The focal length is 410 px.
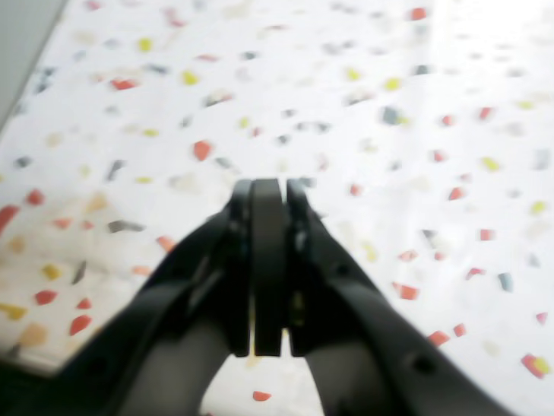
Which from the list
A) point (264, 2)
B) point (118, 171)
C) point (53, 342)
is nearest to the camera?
point (53, 342)

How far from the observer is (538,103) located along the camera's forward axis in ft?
0.852

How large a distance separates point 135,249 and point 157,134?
2.73 inches

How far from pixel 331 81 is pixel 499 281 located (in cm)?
14.8

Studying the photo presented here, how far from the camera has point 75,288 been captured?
0.658 ft

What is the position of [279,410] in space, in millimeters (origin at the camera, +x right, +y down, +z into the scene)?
(1, 89, 176)

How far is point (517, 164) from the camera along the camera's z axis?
0.243m

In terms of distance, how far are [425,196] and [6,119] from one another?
243 millimetres

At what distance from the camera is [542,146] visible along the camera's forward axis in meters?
0.248

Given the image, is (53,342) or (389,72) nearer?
(53,342)

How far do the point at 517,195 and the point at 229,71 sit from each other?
183 millimetres

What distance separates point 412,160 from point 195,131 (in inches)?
4.97

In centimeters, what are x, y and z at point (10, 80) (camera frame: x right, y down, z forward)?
(-16.0, -7.6, 24.5)

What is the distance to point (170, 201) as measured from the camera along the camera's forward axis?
0.225 metres

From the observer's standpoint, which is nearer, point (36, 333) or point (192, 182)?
point (36, 333)

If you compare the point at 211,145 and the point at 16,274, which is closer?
the point at 16,274

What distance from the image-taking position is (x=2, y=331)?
180 mm

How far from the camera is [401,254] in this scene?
0.219 metres

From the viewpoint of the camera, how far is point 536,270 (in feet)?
0.718

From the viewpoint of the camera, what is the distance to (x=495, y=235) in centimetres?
22.6

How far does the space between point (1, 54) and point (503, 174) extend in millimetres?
307

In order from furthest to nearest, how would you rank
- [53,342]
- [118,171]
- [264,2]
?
1. [264,2]
2. [118,171]
3. [53,342]

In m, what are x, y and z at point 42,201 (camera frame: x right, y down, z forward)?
(-0.126, -0.004, 0.217)
